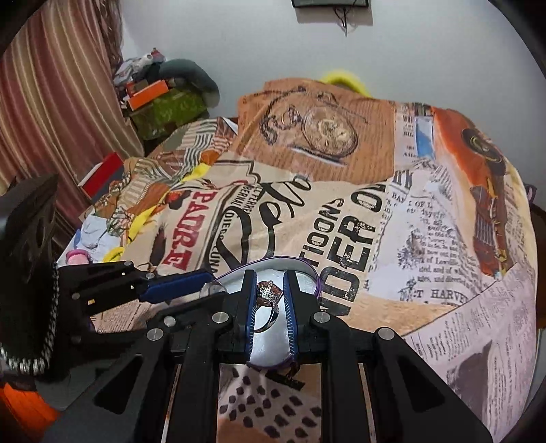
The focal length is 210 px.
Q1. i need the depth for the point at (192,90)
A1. 1.265 meters.

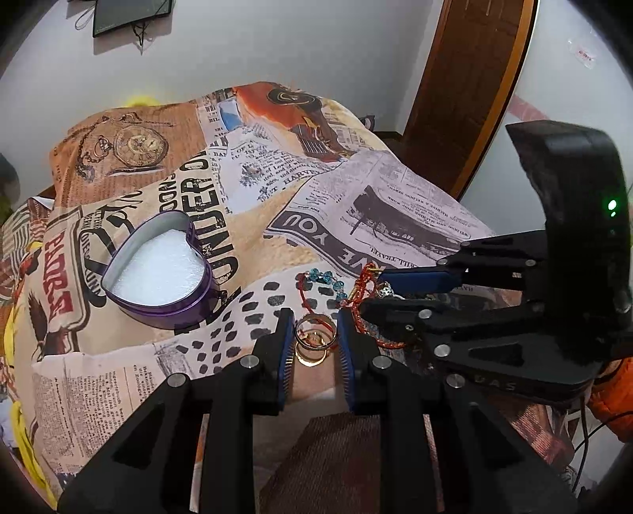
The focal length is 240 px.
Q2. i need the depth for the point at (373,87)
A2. 1.524 meters.

